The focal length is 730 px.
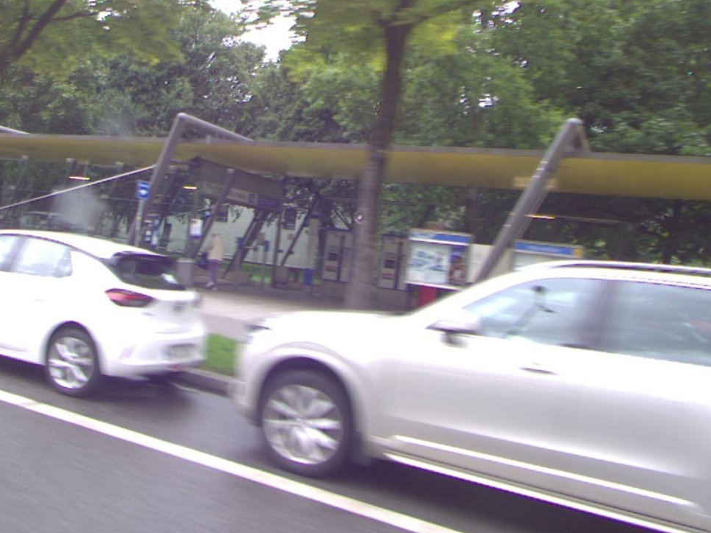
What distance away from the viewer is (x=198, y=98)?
3989cm

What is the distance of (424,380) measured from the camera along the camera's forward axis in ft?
16.3

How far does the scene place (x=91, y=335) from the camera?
635 centimetres

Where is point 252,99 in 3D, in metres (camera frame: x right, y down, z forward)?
(-6.07, -9.44, 42.00)

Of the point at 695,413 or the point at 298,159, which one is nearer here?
the point at 695,413

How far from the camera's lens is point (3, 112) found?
28553 millimetres

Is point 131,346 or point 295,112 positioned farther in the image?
point 295,112

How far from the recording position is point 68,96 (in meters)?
27.9

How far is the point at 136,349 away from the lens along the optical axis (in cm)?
639

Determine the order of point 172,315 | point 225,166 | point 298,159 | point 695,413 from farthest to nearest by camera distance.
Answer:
1. point 225,166
2. point 298,159
3. point 172,315
4. point 695,413

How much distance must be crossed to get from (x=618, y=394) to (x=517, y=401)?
21.9 inches

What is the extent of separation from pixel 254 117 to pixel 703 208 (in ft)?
82.9

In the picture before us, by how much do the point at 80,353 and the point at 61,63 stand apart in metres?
9.51

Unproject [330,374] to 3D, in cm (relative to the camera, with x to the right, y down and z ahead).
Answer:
(-19, 74, 528)

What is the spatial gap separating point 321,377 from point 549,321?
5.19ft

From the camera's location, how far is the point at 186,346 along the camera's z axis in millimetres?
7104

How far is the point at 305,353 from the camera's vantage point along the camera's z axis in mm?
5231

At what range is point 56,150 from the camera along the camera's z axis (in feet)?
70.4

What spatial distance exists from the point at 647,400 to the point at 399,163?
43.6ft

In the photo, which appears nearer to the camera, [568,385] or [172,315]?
[568,385]

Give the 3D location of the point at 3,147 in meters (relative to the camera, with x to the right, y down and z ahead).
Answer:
(-11.45, -3.74, 22.15)

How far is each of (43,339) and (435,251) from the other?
10474 mm

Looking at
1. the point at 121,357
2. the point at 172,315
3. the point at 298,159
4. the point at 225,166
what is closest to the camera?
the point at 121,357
